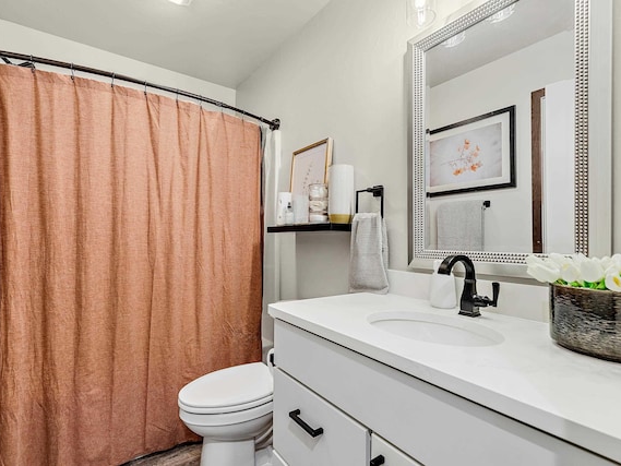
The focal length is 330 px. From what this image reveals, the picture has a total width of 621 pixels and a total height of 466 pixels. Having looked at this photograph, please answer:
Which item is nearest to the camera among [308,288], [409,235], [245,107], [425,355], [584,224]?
[425,355]

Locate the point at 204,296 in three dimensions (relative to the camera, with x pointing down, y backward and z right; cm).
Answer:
(36, -186, -60)

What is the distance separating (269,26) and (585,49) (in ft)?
5.38

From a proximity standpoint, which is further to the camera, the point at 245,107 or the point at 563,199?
the point at 245,107

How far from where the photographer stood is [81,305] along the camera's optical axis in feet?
5.10

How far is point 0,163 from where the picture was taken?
1.39m

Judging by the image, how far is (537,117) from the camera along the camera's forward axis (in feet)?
3.16

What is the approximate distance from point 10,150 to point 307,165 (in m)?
1.35

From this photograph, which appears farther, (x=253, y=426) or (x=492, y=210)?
(x=253, y=426)

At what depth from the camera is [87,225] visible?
1.56 metres

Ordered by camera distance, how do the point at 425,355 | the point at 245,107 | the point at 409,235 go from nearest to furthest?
the point at 425,355, the point at 409,235, the point at 245,107

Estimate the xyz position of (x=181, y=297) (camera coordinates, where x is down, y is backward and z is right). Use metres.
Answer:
(0.35, -1.80, -0.70)

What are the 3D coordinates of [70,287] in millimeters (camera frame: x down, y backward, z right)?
(254, -1530, -1119)

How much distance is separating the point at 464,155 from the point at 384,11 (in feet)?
2.52

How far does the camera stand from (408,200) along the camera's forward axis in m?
1.32

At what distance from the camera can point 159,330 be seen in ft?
5.72

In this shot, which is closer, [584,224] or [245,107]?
[584,224]

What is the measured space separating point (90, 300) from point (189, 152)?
2.98 ft

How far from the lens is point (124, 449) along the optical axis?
164 cm

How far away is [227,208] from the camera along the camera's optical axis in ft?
6.48

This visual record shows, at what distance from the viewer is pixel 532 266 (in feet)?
2.54

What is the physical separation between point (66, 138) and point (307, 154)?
46.4 inches

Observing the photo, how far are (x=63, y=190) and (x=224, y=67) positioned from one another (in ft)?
4.74
